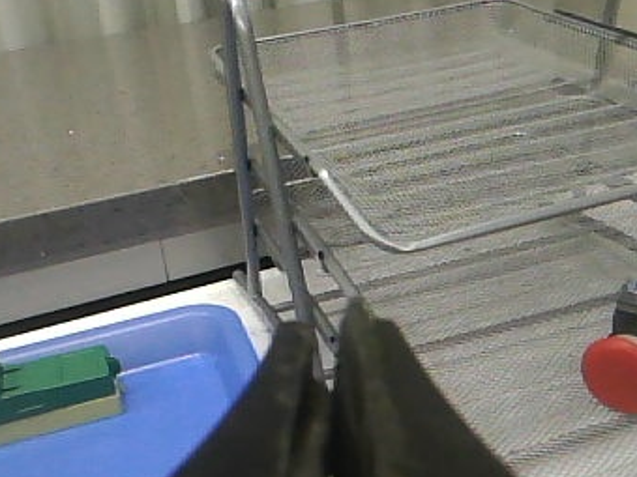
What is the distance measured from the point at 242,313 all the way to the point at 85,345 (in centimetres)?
12.4

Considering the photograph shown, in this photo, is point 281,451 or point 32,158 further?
point 32,158

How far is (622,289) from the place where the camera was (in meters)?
0.450

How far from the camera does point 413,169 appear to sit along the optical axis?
1.760 feet

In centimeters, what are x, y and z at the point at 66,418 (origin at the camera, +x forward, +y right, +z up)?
(60.0, -16.0, -11.4)

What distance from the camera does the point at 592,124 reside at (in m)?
0.559

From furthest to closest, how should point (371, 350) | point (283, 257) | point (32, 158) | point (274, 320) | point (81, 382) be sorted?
point (32, 158) > point (274, 320) > point (81, 382) > point (283, 257) > point (371, 350)

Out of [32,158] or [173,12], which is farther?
[173,12]

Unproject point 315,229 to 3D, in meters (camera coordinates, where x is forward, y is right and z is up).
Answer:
(0.542, -0.002, 0.006)

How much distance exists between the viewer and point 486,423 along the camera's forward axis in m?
0.543

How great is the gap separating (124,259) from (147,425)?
182 millimetres

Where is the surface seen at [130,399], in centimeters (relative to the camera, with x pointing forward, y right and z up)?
(62.3, -12.5, -10.6)

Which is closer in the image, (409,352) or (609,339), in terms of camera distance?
(409,352)

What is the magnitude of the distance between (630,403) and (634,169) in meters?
0.138

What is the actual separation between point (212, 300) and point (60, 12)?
29.94 inches

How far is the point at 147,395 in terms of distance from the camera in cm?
62.6

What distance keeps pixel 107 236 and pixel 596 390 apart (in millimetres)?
423

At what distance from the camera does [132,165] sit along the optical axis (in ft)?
2.516

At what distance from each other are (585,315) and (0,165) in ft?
1.646

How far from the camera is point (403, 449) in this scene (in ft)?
0.280

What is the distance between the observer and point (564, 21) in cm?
66.9

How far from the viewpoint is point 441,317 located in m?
0.647

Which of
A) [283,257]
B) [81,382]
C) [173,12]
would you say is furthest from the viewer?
[173,12]
